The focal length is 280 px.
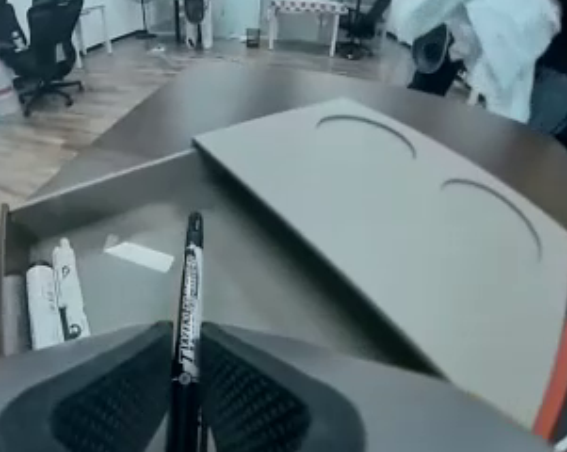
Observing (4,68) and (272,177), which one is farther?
(4,68)

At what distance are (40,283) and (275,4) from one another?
14.940 feet

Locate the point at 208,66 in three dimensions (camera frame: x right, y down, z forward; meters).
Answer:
(-0.125, -0.295, 0.464)

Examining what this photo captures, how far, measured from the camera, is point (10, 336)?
0.086m

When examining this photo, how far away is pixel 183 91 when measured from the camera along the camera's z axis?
1.201 feet

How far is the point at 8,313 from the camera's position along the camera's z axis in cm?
9.1

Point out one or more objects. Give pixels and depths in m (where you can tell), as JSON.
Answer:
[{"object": "open grey box", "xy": [281, 260], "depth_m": 0.180}, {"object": "raised lid", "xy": [405, 217], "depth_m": 0.165}, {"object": "black marker pen", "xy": [187, 336]}]

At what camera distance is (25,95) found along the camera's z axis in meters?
1.839

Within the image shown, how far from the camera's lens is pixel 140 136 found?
0.264m

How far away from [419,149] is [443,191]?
0.167 feet

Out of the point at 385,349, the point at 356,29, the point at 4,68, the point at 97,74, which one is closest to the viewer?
the point at 385,349

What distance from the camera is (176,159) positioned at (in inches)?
7.25

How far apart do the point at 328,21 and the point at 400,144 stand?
14.725 ft

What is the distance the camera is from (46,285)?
0.117 meters

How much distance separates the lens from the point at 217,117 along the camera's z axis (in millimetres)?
318

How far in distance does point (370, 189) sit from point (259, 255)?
78 mm

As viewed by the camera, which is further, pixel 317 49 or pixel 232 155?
pixel 317 49

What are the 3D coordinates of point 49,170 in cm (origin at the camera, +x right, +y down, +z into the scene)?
(-142.4, -32.4, 133.7)
